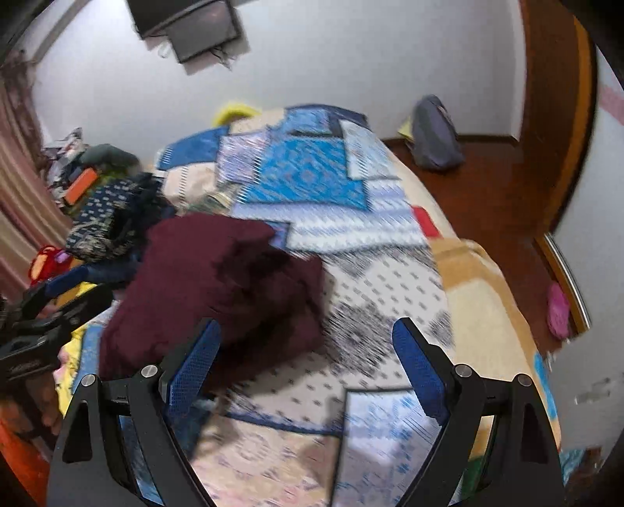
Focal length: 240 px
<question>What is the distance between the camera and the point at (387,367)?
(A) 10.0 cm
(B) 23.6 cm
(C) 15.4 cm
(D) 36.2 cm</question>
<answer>(B)</answer>
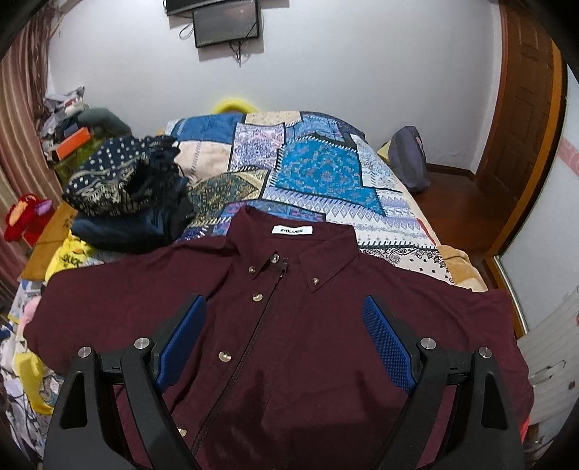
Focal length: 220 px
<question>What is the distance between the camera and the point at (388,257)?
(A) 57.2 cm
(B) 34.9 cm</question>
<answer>(B)</answer>
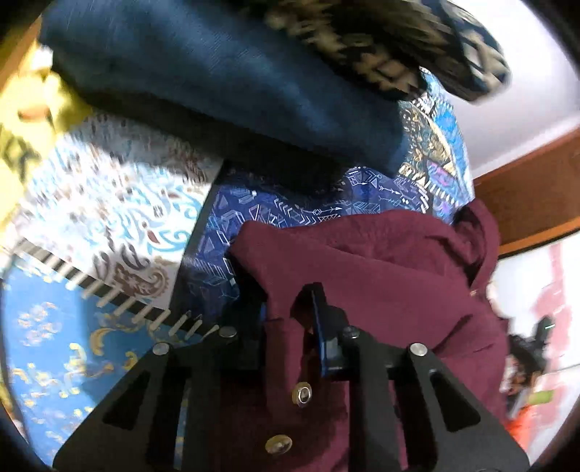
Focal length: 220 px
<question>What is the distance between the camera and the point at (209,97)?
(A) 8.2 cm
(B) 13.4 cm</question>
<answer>(A)</answer>
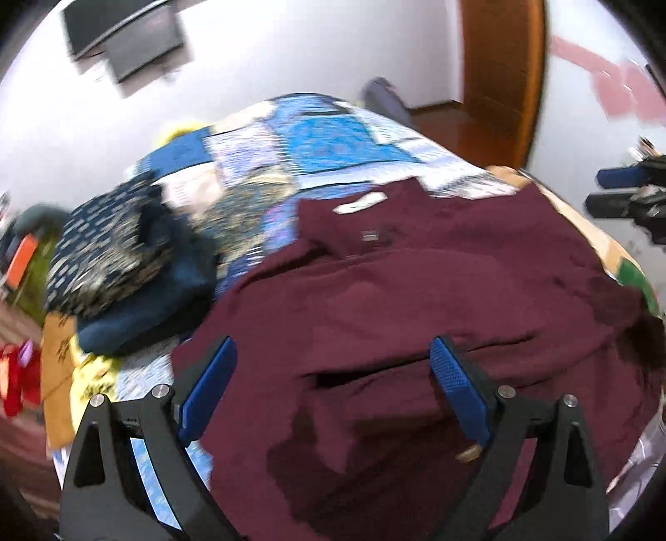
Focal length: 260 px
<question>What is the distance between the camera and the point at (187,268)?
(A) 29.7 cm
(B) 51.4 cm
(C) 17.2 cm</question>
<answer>(A)</answer>
